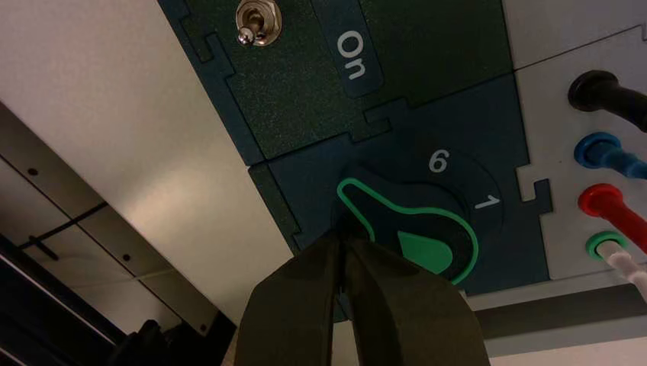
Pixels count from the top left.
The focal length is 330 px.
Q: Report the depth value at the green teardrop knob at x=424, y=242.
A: 5 inches
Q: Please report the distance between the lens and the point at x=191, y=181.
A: 10 inches
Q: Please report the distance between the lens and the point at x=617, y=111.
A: 4 inches
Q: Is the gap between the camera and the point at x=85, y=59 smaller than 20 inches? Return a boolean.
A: true
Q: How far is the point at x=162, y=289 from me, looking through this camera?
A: 17 inches
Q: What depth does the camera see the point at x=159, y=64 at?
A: 8 inches
